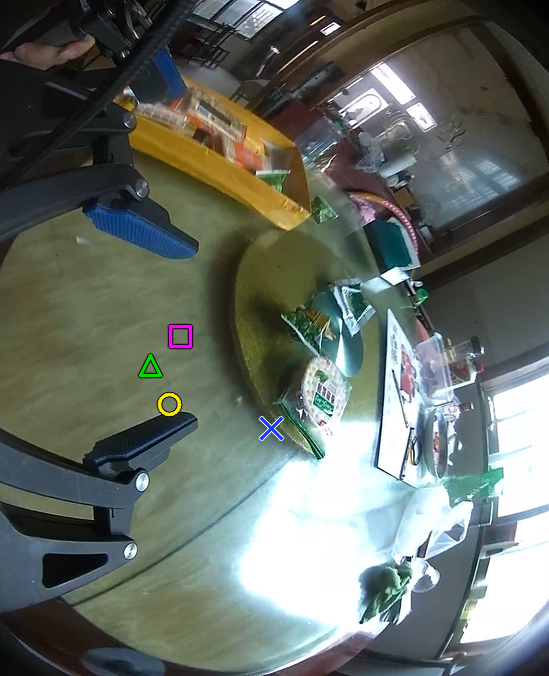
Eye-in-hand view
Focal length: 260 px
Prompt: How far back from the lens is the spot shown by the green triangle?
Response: about 0.189 m

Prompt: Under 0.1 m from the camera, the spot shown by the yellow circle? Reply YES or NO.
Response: NO

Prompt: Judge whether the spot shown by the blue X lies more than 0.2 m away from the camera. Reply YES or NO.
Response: YES

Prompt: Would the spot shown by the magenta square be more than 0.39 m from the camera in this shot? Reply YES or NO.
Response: NO

